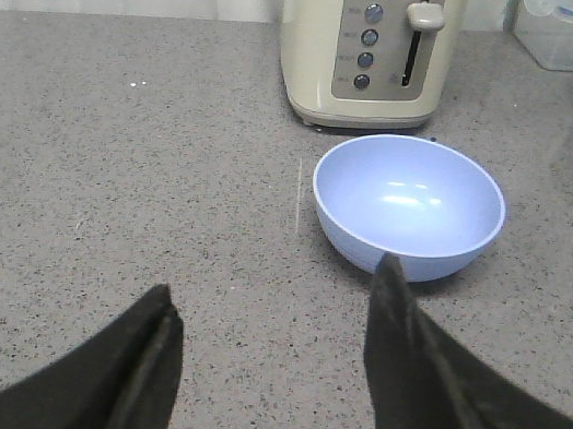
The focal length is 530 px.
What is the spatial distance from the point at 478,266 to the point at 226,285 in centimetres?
18.9

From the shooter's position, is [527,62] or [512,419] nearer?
[512,419]

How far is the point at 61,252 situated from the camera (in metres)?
0.390

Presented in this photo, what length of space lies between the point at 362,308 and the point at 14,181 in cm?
30.1

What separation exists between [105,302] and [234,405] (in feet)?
0.376

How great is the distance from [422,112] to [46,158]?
344 mm

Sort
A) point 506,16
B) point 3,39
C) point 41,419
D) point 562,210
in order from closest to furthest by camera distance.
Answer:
1. point 41,419
2. point 562,210
3. point 3,39
4. point 506,16

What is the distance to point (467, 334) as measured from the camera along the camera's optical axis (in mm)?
358

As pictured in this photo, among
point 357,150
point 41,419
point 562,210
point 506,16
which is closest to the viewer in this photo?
point 41,419

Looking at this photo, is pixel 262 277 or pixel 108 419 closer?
pixel 108 419

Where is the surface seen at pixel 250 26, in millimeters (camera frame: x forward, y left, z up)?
(702, 47, 247)

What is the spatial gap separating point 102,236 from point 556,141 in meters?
0.438

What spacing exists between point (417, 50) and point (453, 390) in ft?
1.386

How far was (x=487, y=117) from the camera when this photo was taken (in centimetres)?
56.7

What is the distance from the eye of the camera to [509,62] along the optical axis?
0.664m

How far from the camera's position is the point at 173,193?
445 millimetres

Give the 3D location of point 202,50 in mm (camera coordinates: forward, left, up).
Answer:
(644, 101, 197)

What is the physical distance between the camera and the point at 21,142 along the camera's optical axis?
487 mm

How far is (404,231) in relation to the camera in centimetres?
42.2

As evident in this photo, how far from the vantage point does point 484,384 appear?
81mm

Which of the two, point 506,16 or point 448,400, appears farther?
point 506,16

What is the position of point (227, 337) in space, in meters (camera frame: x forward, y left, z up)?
(0.345, 0.037, -0.079)

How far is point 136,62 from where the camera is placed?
61.1 centimetres
